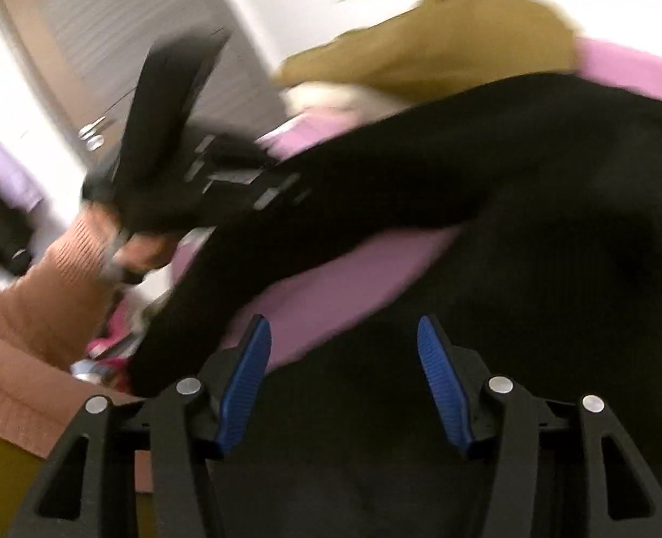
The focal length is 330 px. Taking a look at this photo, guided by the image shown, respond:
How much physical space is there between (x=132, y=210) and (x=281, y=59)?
1336mm

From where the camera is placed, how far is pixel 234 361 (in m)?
0.089

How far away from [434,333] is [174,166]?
18.9 centimetres

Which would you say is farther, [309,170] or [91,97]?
[91,97]

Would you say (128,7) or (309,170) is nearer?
(309,170)

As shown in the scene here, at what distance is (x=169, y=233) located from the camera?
0.196m

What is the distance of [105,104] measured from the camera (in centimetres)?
105.9

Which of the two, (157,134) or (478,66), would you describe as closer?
(157,134)

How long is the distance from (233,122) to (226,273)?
122.5 cm

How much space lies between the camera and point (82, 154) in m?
1.116

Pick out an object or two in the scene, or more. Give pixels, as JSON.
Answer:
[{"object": "coat", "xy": [583, 225]}]

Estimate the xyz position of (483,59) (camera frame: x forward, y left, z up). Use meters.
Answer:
(0.229, -0.134, 0.182)

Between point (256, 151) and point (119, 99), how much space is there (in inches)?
53.52

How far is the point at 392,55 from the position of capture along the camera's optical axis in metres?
0.287

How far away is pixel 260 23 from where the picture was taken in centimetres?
108.4

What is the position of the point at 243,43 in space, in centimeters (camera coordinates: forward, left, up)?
(110.4, 36.8, 90.5)

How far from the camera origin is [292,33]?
961 millimetres

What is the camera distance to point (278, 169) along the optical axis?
0.755 ft
